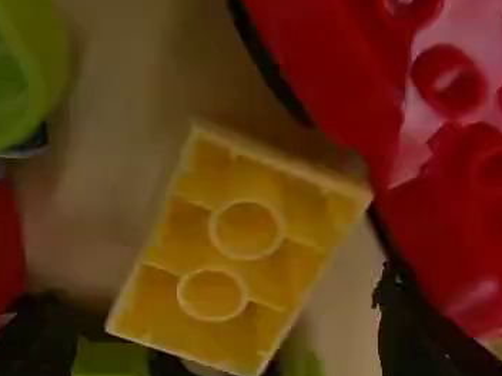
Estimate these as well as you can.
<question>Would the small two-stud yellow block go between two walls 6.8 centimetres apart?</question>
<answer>Yes</answer>
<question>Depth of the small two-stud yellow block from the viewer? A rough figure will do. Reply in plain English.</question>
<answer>It's about 9 centimetres away.</answer>
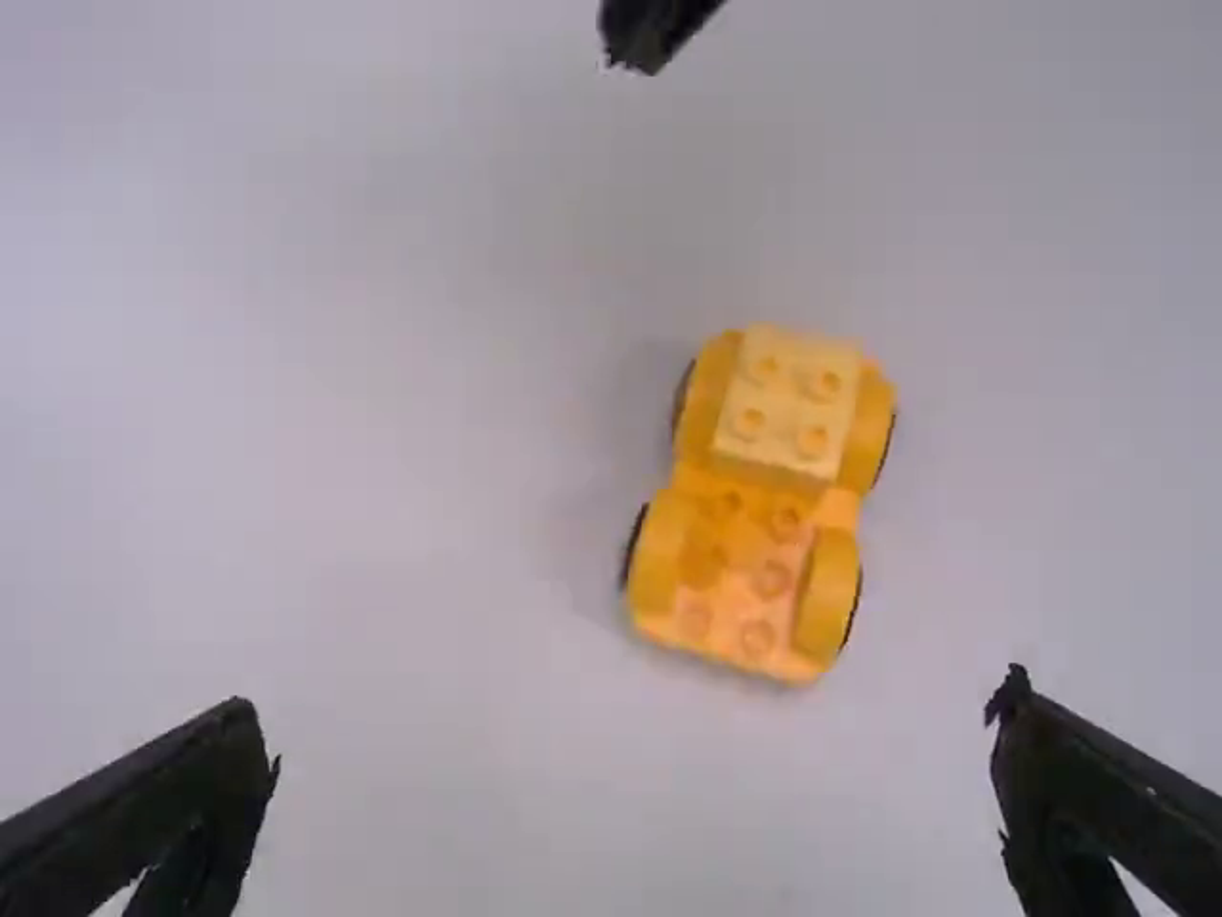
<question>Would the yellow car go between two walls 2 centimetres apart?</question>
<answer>No</answer>
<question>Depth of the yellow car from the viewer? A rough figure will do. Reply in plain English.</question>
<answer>It's about 20 centimetres away.</answer>
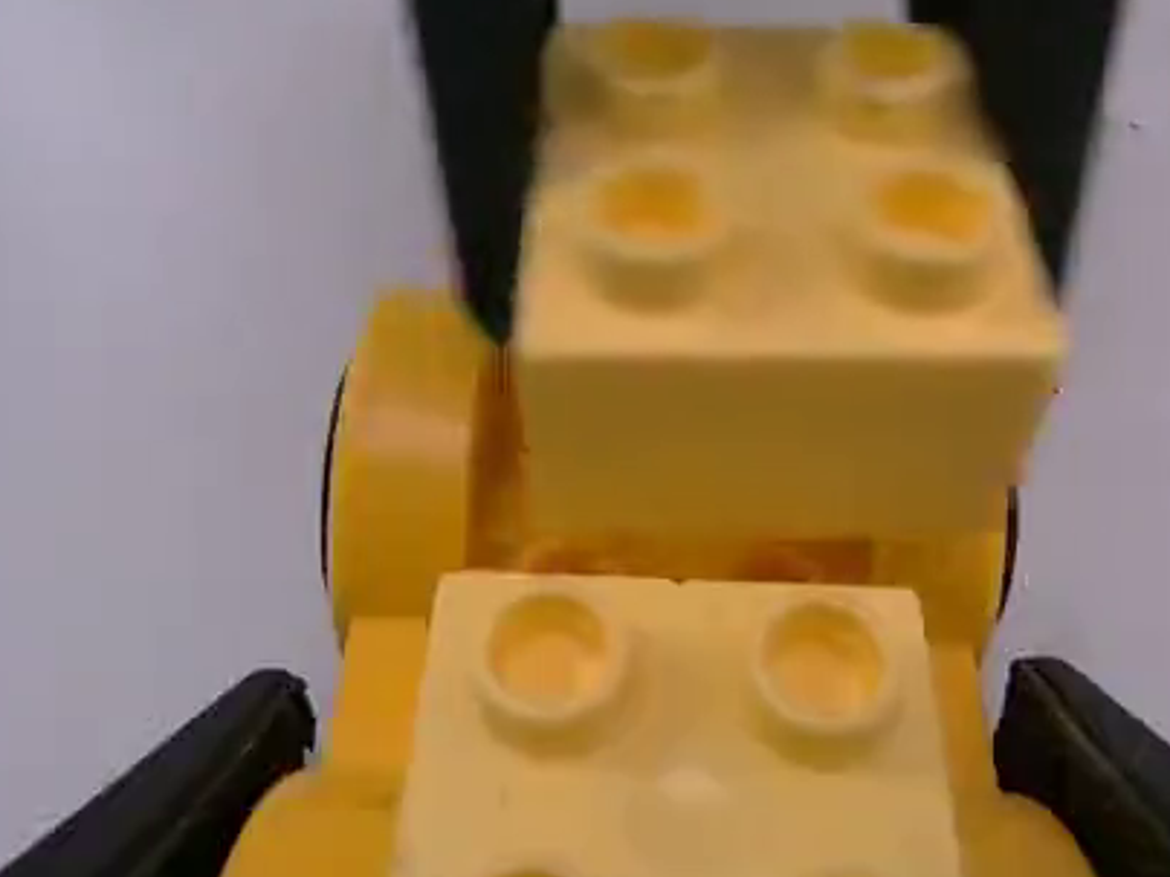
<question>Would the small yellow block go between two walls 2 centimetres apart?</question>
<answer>No</answer>
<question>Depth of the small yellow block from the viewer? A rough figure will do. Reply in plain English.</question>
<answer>It's about 7 centimetres away.</answer>
